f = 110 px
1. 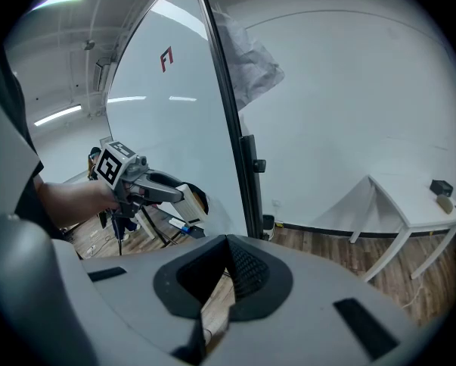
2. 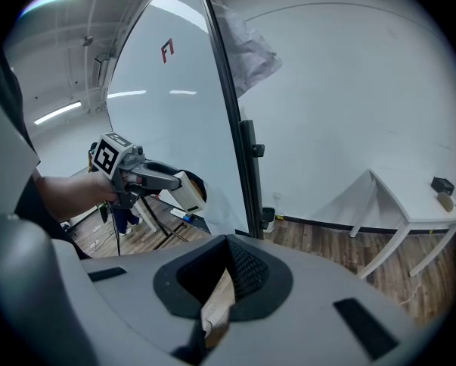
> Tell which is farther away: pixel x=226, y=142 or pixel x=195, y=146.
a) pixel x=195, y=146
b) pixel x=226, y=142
a
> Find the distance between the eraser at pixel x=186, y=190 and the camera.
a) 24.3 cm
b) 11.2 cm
a
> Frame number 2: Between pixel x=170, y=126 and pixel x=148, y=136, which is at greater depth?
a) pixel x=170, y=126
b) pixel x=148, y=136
b
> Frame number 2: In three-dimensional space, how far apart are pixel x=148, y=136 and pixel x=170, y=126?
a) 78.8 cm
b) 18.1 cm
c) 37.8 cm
b
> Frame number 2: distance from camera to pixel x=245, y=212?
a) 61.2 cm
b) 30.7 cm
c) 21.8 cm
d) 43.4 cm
b
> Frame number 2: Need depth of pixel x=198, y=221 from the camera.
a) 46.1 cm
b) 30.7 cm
a
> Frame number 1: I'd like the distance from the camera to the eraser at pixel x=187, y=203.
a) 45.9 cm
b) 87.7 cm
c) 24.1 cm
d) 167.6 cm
c
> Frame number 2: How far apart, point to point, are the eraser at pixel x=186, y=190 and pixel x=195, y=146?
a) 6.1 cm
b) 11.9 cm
b
